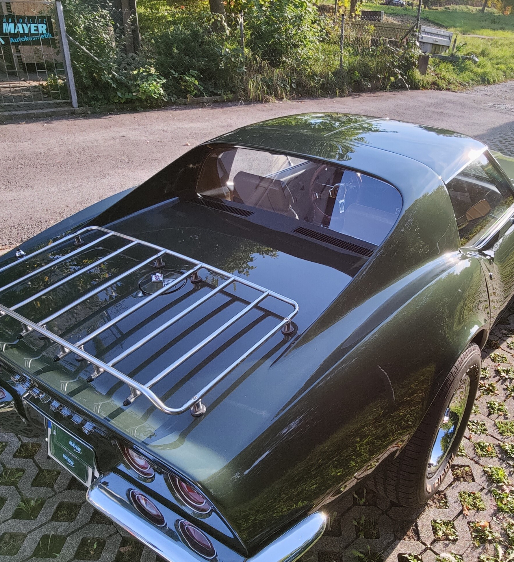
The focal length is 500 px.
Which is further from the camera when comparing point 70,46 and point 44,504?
point 70,46

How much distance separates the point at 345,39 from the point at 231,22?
3039mm

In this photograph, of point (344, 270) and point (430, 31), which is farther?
point (430, 31)

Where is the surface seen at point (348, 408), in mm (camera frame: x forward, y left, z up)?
(1665, -303, -401)

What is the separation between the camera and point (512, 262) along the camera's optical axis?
9.09 feet

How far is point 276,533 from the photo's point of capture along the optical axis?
1.54 metres

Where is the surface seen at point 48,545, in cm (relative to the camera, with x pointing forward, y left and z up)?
(222, 80, -101)

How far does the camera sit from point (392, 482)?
7.02 feet

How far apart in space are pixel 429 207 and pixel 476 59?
16.5 m

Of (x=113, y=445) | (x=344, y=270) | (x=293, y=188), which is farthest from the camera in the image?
(x=293, y=188)

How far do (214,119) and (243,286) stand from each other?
7063 mm

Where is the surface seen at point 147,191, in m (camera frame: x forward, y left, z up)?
(2.72, 0.58, 0.50)

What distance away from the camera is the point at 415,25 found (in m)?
12.3

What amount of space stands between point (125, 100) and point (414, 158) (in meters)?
7.60

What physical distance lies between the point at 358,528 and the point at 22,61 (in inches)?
436

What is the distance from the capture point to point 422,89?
40.4ft

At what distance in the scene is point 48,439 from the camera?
1952mm

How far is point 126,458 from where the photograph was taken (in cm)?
164

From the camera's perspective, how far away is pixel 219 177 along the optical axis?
2.75 meters

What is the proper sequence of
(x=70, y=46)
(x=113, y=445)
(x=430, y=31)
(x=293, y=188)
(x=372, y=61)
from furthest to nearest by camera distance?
(x=430, y=31) > (x=372, y=61) > (x=70, y=46) > (x=293, y=188) > (x=113, y=445)

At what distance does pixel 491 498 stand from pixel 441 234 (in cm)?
123

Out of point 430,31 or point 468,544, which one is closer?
point 468,544

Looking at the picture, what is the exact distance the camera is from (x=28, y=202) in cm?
523
